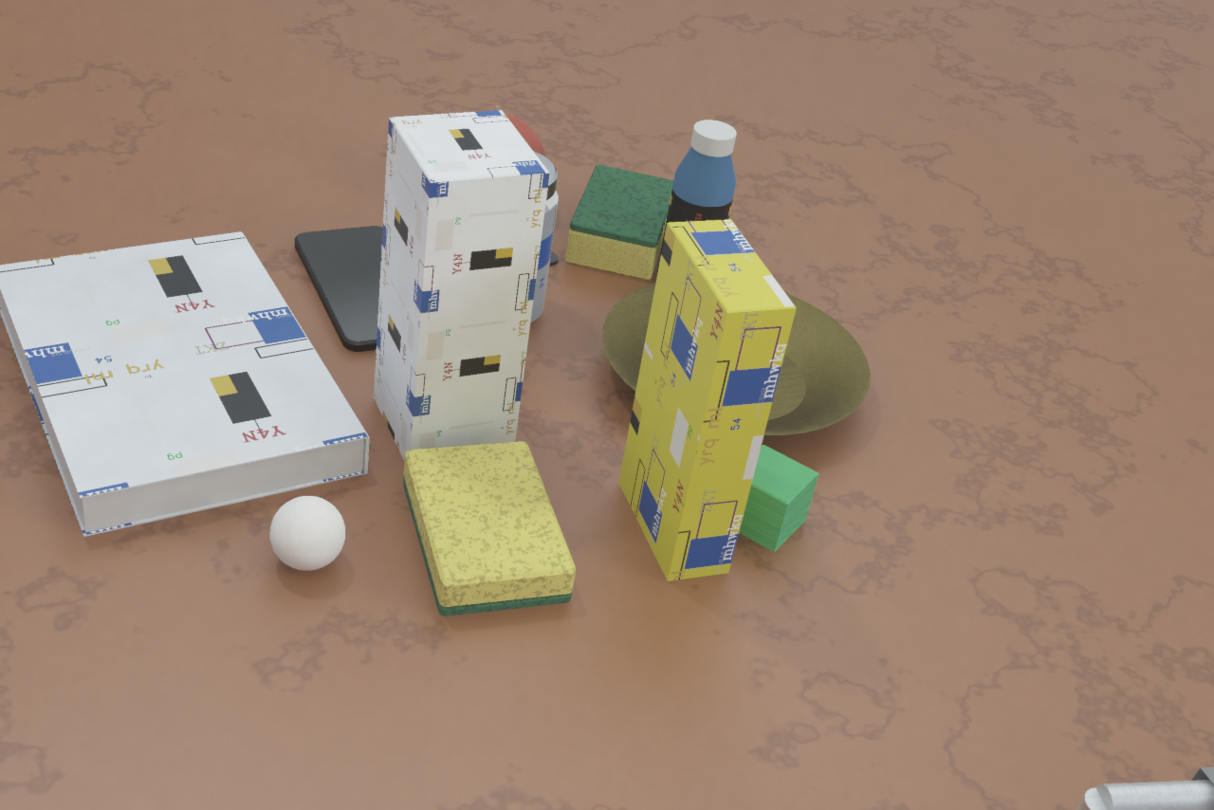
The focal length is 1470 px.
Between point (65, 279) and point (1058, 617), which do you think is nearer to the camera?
point (1058, 617)

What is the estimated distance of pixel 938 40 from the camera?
5.078 feet

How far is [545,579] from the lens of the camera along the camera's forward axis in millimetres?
787

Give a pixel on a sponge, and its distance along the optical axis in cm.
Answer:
(487,528), 80.6 cm

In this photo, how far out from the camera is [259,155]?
115.3 cm

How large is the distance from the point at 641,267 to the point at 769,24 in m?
0.549

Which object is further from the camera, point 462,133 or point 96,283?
point 96,283

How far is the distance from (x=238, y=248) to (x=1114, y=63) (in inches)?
39.69

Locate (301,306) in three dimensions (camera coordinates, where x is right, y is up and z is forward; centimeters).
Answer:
(-20.6, 6.6, 99.5)

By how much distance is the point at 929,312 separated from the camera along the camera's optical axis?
1103 mm

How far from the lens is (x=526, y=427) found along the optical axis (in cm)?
92.4

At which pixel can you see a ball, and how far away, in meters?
[307,533], 0.772 meters

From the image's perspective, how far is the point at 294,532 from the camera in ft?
2.532

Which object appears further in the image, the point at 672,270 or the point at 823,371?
the point at 823,371

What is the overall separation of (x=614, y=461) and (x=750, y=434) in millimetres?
150

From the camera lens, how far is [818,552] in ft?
2.844

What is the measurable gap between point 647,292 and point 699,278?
11.00 inches

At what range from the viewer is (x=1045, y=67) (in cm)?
152.7

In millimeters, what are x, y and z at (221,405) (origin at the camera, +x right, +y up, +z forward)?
(-223, 0, 855)
